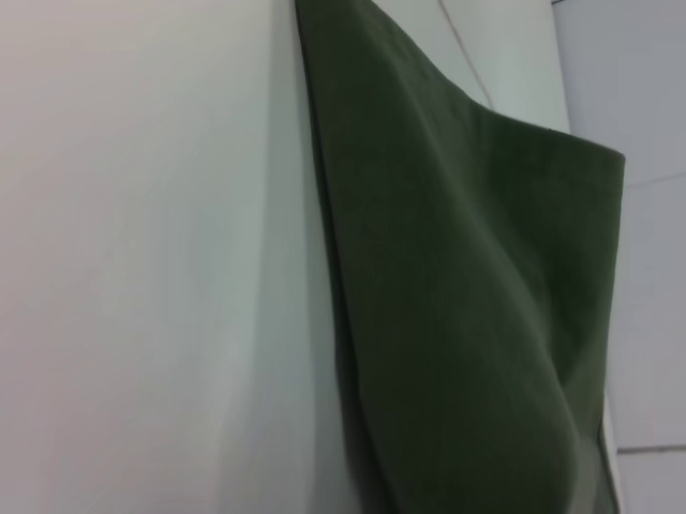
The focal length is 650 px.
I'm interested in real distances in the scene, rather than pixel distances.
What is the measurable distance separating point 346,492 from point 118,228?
11.0 centimetres

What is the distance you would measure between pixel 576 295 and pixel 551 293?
11 millimetres

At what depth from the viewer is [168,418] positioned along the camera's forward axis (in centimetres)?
13.8

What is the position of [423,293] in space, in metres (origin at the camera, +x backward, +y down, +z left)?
(-0.208, 0.010, -0.028)

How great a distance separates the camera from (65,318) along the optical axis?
0.392 ft

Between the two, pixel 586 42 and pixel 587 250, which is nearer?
pixel 587 250

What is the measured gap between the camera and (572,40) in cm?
108.3

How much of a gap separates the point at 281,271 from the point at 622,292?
2.682 feet

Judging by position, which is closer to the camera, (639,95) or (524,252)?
(524,252)

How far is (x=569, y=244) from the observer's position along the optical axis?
0.303m

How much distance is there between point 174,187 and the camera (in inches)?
6.13

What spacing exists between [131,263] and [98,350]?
0.021 meters

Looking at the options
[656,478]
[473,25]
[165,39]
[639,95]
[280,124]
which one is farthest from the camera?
[639,95]

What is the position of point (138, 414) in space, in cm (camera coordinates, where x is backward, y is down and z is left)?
(-13.1, 3.1, 3.9)

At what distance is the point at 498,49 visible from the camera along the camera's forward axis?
58.5 centimetres

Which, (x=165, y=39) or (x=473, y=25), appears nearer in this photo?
(x=165, y=39)

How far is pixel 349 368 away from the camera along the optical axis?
0.710 ft

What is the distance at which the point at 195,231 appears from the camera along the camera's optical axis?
15.8cm

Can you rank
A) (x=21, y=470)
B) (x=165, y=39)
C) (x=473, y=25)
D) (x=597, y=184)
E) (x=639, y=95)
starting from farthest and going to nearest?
(x=639, y=95) → (x=473, y=25) → (x=597, y=184) → (x=165, y=39) → (x=21, y=470)

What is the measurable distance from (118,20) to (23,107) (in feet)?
0.126

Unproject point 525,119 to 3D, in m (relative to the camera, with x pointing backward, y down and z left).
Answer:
(-0.647, -0.140, -0.187)

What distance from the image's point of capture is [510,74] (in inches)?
24.20
